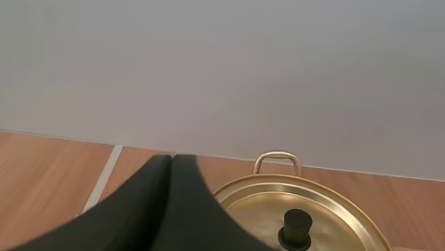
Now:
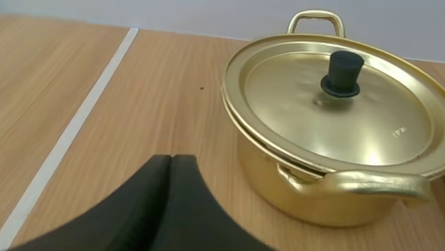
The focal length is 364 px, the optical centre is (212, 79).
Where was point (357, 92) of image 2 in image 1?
[308, 246]
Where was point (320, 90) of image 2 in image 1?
[277, 243]
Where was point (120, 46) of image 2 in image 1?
[106, 166]
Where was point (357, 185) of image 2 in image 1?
out of view
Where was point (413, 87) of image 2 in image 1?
[359, 232]
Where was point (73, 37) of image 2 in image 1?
[62, 157]
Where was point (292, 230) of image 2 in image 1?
out of view
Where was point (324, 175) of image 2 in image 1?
out of view
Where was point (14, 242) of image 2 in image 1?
out of view
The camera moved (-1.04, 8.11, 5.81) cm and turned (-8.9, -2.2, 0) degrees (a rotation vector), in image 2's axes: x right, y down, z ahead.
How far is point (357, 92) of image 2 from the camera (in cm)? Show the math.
Match in image 1: (308, 246)
Lens distortion: small
Without the rotation = (308, 246) rotated by (8.9, 2.2, 0) degrees = (317, 183)
Disparity in y = 183 − 92 = 91 px
Pixels from centre = 183 − 79 = 104 px
Depth = (focal length × move down − pixels from centre × move ahead) / disparity = (364 × 8.11 − 104 × 5.81) / 91 = (2952.04 − 604.24) / 91 = 2347.8 / 91 = 25.8 cm
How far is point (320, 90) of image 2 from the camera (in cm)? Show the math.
Match in image 1: (277, 243)
Lens distortion: small
Without the rotation = (277, 243) rotated by (8.9, 2.2, 0) degrees = (288, 180)
Disparity in y = 180 − 90 = 90 px
Pixels from centre = 180 − 79 = 101 px
Depth = (focal length × move down − pixels from centre × move ahead) / disparity = (364 × 8.11 − 101 × 5.81) / 90 = (2952.04 − 586.81) / 90 = 2365.23 / 90 = 26.3 cm
